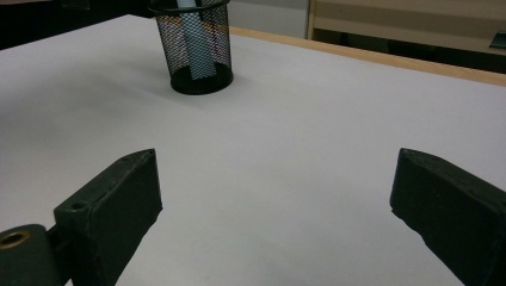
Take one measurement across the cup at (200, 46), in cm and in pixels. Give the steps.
Real span ≈ 7.6 cm
Endpoints: (164, 48), (229, 45)
Span in the image = √((229 − 164)² + (48 − 45)²) = 65 px
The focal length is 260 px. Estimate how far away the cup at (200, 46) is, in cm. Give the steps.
Distance from the camera = focal length × real span ÷ span in the image = 260 × 7.6 ÷ 65 = 30.4 cm
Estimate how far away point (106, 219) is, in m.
0.063
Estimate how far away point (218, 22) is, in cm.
28.1
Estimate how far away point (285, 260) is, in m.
0.160
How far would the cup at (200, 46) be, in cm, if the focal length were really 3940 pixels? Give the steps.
Distance from the camera = focal length × real span ÷ span in the image = 3940 × 7.6 ÷ 65 = 460.7 cm
